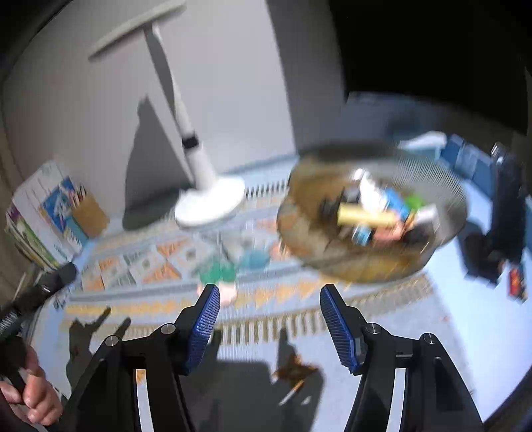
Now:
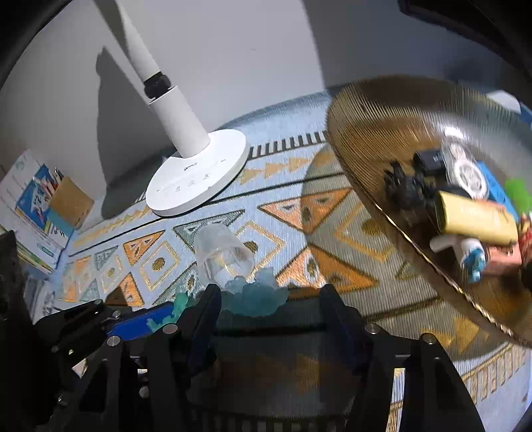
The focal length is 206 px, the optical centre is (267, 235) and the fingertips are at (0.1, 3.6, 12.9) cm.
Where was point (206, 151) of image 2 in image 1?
[217, 187]
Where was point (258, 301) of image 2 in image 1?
[257, 260]
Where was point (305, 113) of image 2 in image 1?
[281, 168]
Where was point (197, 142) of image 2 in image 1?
[211, 181]
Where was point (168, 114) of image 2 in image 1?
[195, 159]
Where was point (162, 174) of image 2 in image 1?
[187, 199]
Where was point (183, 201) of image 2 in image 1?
[205, 218]
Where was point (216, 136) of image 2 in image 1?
[223, 178]
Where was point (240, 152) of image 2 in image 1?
[242, 189]
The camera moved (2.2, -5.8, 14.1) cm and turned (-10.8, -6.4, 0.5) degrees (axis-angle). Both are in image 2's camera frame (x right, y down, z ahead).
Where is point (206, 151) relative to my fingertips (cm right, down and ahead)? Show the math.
In image 1: (217, 187)
Lens distortion: too large to triangulate
Estimated depth ≈ 24.8 cm
Right of the camera ≈ -8.2 cm
Down from the camera ≈ -11.2 cm
From the fingertips = (right, down, depth) - fingertips = (-8.2, -11.2, 24.8) - (0.1, 3.6, 12.9) = (-8.3, -14.8, 11.9) cm
Between the fingers? no
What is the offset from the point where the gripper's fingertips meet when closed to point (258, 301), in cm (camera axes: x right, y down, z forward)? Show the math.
In image 1: (257, 260)
Lens distortion: small
Corrected for the turn = (257, 260) rotated by (10.8, 6.4, -0.5) degrees = (280, 221)
Disparity in y = 221 - 301 = -80 px
Pixels from centre = 221 - 235 = -14 px
Depth = (focal length · move down - pixels from centre · move ahead) / disparity = (206 · (-5.8) - (-14) · 14.1) / (-80) = (-1194.8 - (-197.4)) / (-80) = -997.4 / (-80) = 12.5 cm
Right of the camera = (x - centre x) · depth / focal length = (258 - 267) · 12.5 / 206 = -0.5 cm
Down from the camera = (y - centre y) · depth / focal length = (301 - 235) · 12.5 / 206 = 4.0 cm
From the fingertips = (right, down, depth) - fingertips = (-0.5, 4.0, 12.5) - (0.1, 3.6, 12.9) = (-0.6, 0.4, -0.4) cm
Between the fingers? yes
